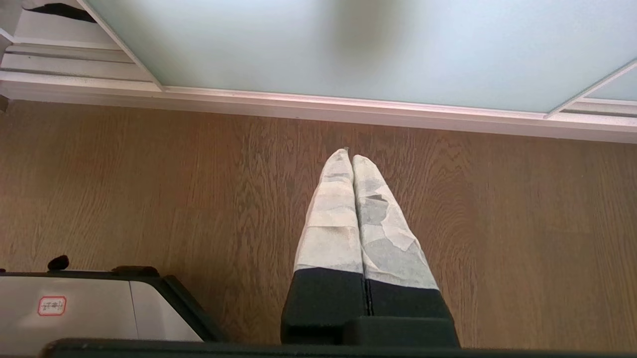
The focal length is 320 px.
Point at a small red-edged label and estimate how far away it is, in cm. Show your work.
Pixel: (52, 306)
Edge pixels: (38, 306), (65, 306)
Apparent size = 65 - 38 = 27 px
Real size ~ 3.5 cm
Distance = focal length * real size / apparent size = 320 * 3.5 / 27 = 41.5 cm
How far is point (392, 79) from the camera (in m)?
0.59
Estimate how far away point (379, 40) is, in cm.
49.2
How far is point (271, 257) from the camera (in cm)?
69.0
